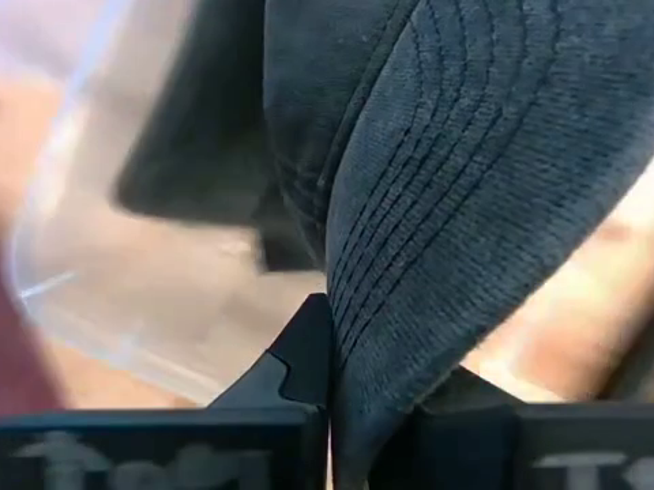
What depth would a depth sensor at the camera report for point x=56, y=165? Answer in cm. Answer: 28.6
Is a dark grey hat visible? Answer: yes
